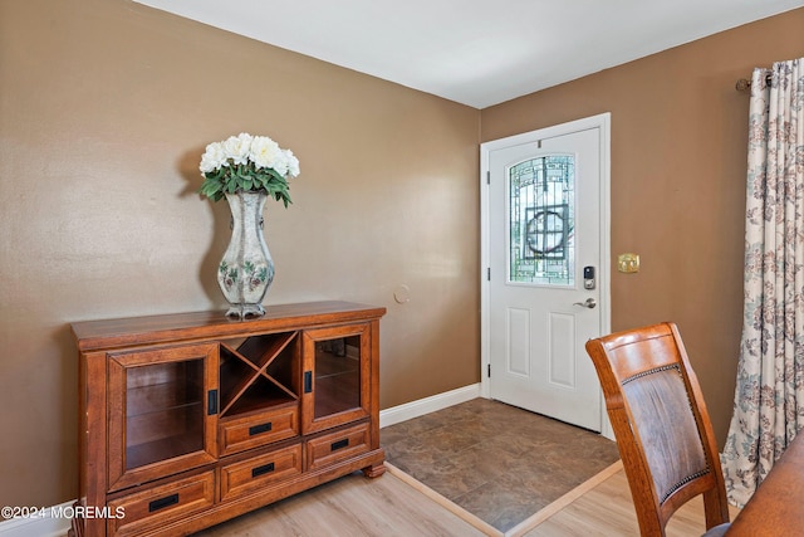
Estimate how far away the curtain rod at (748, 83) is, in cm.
225.0
